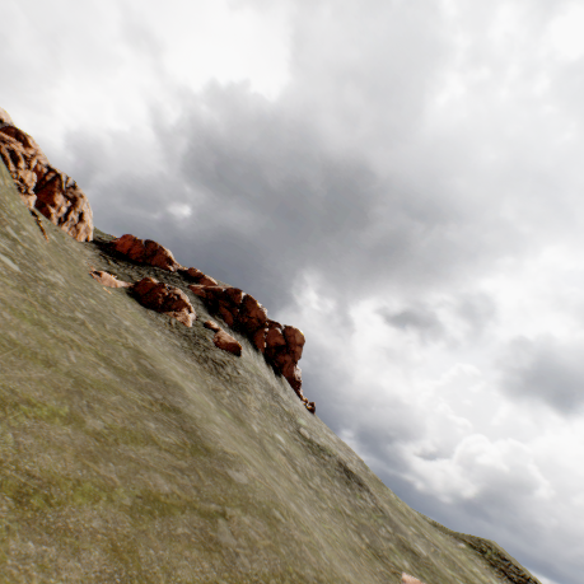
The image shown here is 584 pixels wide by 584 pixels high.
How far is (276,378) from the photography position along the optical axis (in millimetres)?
52259

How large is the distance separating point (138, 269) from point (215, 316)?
10.4 meters

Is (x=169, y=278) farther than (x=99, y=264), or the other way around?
(x=169, y=278)

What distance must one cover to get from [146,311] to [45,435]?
1014 inches

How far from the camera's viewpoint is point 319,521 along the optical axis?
22.2 m

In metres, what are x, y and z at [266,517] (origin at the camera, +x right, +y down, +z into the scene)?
(-0.90, 8.45, 15.37)

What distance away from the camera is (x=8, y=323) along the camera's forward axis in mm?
15125

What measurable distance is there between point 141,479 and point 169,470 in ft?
5.51

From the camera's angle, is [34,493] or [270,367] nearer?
[34,493]

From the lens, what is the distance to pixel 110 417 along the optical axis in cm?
1465

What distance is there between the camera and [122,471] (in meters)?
12.3

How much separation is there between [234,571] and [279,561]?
2.37 meters

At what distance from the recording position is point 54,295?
72.2 feet

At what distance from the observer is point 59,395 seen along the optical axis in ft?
44.9

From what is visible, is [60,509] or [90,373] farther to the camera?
[90,373]

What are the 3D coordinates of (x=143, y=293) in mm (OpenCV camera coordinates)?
(-13853, 173, 39418)

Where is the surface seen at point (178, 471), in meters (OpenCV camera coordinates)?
(-3.87, 6.24, 14.44)

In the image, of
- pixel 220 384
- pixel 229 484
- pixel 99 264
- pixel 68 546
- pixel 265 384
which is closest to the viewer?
pixel 68 546

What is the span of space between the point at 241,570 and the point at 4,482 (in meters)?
6.58

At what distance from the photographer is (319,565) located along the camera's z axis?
49.1ft

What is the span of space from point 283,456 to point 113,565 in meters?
20.2

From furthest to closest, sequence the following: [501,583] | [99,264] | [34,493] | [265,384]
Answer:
[501,583] > [99,264] > [265,384] > [34,493]

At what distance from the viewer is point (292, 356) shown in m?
58.3
